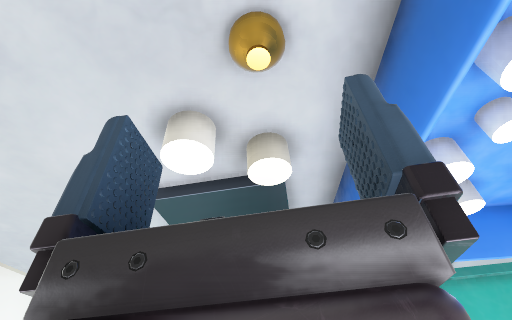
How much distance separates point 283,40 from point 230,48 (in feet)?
0.182

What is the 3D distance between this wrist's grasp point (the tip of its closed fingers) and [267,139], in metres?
0.257

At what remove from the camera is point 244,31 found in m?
0.263

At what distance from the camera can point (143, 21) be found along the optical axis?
0.272m

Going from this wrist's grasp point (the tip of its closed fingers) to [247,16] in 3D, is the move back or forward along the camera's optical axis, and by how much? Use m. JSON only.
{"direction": "forward", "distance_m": 0.136}

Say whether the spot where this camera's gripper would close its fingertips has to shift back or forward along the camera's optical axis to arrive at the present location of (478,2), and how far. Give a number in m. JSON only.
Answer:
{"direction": "forward", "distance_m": 0.048}

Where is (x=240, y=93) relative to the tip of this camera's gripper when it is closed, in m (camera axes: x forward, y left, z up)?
(0.212, 0.012, 0.069)

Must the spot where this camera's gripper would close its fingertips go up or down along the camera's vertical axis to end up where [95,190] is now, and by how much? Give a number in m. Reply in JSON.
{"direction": "down", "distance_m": 0.026}

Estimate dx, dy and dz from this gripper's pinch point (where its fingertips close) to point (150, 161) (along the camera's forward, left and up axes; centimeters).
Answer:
(0.3, 4.5, -1.6)

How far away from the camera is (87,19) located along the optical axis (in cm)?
26.8

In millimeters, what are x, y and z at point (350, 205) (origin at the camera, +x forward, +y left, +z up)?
(66, -23, -11)

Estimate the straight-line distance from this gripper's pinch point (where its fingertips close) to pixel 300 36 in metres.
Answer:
0.208

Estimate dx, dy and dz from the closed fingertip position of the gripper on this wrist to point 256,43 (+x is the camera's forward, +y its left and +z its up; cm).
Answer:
(13.1, -0.8, 9.7)

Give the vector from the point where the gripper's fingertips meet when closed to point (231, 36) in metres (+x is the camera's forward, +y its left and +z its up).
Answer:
(0.142, 0.018, 0.109)

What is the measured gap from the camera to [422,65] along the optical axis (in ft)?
0.784

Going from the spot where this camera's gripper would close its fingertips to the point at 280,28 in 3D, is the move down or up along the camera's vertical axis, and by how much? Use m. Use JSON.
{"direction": "up", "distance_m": 0.117}

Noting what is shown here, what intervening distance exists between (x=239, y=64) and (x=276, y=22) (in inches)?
2.20

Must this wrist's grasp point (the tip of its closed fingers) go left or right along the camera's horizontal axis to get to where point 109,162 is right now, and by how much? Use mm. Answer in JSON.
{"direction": "left", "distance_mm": 48}

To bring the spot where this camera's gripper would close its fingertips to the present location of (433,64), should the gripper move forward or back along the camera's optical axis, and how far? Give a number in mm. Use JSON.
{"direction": "forward", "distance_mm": 95}

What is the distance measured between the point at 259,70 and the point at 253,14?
0.177ft
